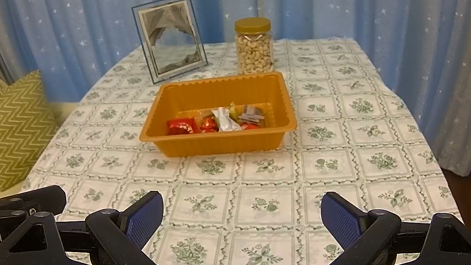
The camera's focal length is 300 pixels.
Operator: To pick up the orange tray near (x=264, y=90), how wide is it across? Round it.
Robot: 27 centimetres
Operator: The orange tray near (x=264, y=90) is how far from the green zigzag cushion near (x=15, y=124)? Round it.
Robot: 99 centimetres
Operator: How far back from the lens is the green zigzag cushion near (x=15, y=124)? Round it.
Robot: 94 centimetres
